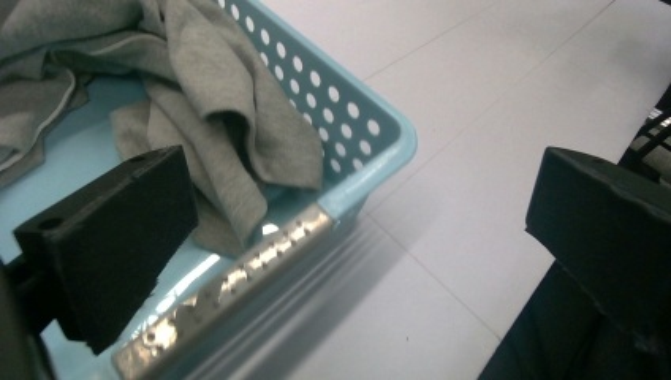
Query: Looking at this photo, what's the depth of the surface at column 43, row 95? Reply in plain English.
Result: About 8.3 in from the camera.
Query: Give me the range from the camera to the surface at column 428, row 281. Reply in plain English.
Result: The surface at column 428, row 281 sits about 8.2 in away.
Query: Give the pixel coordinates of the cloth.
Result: column 206, row 103
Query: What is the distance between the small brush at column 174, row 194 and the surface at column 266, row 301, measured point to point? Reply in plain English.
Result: I don't see any small brush in this image.
